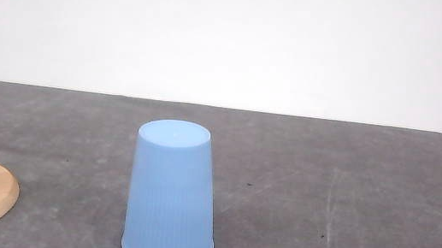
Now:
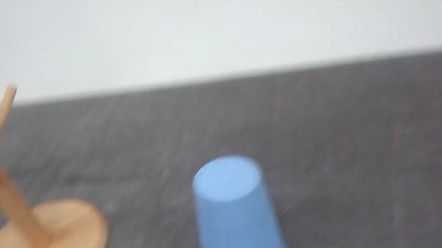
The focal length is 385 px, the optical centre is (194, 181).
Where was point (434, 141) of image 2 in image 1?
[368, 185]
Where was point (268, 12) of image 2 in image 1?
[235, 52]
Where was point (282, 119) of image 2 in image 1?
[231, 142]
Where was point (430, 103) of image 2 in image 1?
[367, 158]
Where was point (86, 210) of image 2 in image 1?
[0, 171]
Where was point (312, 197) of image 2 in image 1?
[249, 206]
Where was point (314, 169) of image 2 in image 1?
[254, 185]
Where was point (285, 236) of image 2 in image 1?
[215, 232]
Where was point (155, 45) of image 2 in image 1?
[121, 54]
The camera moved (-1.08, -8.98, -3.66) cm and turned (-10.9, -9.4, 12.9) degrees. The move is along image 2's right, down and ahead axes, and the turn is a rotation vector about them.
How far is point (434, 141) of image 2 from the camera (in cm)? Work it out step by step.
In image 1: (368, 185)
Lens distortion: small
Without the rotation = (368, 185) rotated by (10.9, 9.4, -12.9) degrees = (444, 56)
Disparity in y = 56 − 141 = -85 px
Pixels from centre = 56 − 181 = -125 px
Depth = (focal length × move down − pixels from centre × move ahead) / disparity = (385 × (-8.98) − (-125) × (-3.66)) / (-85) = (-3457.3 − 457.5) / (-85) = -3914.8 / (-85) = 46.1 cm
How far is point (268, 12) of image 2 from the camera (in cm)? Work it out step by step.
In image 1: (235, 52)
Lens distortion: small
Without the rotation = (235, 52) rotated by (10.9, 9.4, -12.9) degrees = (264, -55)
Disparity in y = -55 − 12 = -67 px
Pixels from centre = -55 − 181 = -236 px
Depth = (focal length × move down − pixels from centre × move ahead) / disparity = (385 × (-8.98) − (-236) × (-3.66)) / (-67) = (-3457.3 − 863.76) / (-67) = -4321.06 / (-67) = 64.5 cm
